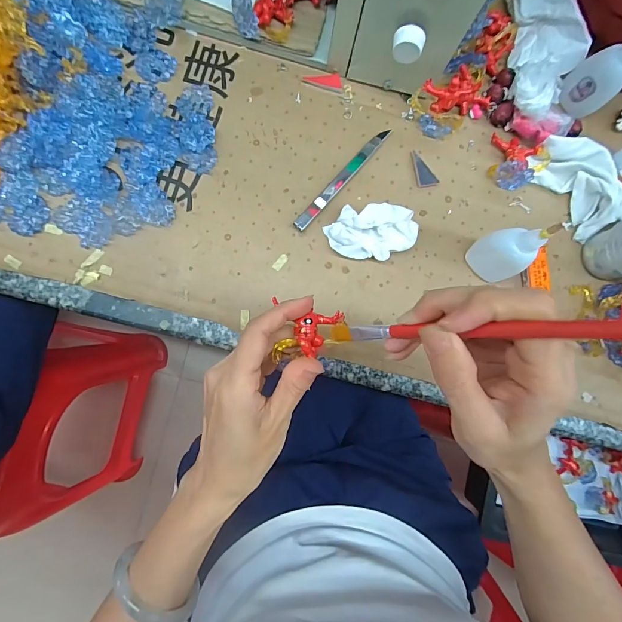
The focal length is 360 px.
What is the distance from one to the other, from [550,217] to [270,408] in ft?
1.140

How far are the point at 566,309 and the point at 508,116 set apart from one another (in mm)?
204

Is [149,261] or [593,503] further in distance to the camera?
[593,503]

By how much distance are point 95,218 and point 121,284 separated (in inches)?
2.50

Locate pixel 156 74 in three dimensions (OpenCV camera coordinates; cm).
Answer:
(-15.2, -23.3, 35.5)

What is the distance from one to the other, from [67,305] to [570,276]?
492 mm

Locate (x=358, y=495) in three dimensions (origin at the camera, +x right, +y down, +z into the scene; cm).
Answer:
(4.9, 19.1, 37.7)

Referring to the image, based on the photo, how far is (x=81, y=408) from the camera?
0.952 meters

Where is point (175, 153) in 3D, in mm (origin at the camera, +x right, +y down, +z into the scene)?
(-129, -149, 342)

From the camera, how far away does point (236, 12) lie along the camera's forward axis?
33.7 cm

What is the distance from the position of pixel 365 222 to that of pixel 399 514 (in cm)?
29.3

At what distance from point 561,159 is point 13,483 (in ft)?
2.868

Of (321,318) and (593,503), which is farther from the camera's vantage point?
(593,503)

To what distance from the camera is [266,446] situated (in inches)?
9.14

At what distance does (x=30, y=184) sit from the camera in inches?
12.84

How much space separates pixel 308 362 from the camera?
0.226 metres

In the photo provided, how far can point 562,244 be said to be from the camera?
1.229ft

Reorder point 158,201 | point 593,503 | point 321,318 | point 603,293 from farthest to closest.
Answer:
point 593,503 → point 603,293 → point 158,201 → point 321,318

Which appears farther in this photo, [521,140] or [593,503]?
[593,503]

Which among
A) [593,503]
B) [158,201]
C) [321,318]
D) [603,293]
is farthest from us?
[593,503]

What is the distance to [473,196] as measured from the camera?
0.374m

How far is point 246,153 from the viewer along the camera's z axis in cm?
35.6

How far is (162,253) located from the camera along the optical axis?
1.111 feet
